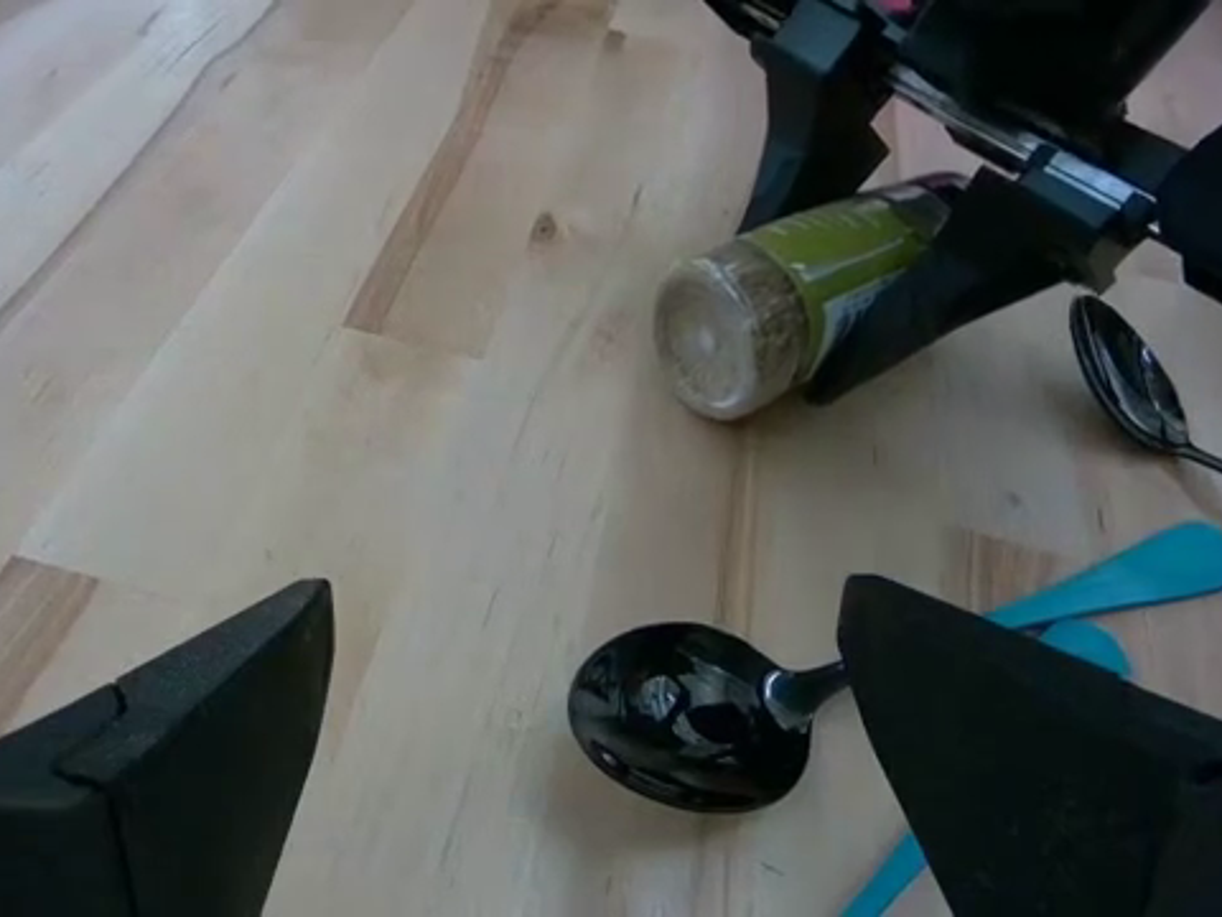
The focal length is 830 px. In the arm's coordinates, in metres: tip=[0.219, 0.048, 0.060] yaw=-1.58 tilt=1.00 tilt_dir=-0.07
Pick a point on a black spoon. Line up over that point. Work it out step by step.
Black spoon: pixel (693, 719)
Where the gripper would land: (530, 782)
Error right in the picture ≈ 0.028 m
Error up in the picture ≈ 0.005 m
Picture right, in the arm's axes = (cos(yaw), sin(yaw)) = (cos(-1.58), sin(-1.58)) = (-0.009, -1.000)
Picture up, in the arm's axes = (-sin(yaw), cos(yaw)) = (1.000, -0.009)
Move = error right · picture right + error up · picture up = 0.028 · (-0.009, -1.000) + 0.005 · (1.000, -0.009) = (0.005, -0.028) m
Target = tip + move = (0.219, 0.048) + (0.005, -0.028) = (0.224, 0.020) m
Length of the move = √(0.005² + (-0.028)²) = 0.028 m
Lined up before the move (within 0.02 m)? 0.028 ≥ 0.02, so no
